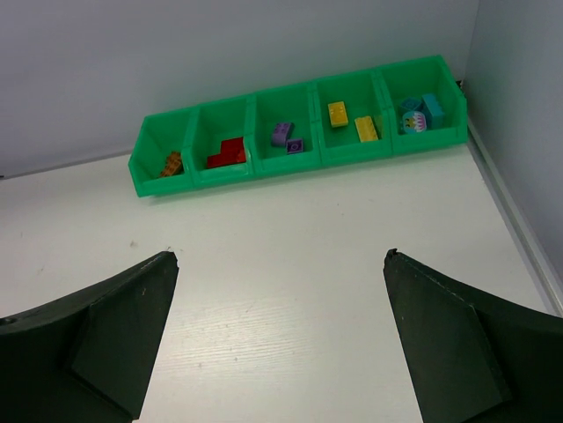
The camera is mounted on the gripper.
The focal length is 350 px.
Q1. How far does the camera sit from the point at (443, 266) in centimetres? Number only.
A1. 47.8

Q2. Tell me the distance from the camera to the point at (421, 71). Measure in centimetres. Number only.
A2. 63.5

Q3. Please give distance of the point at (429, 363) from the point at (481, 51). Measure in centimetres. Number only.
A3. 66.7

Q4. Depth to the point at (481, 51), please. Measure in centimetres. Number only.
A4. 59.8

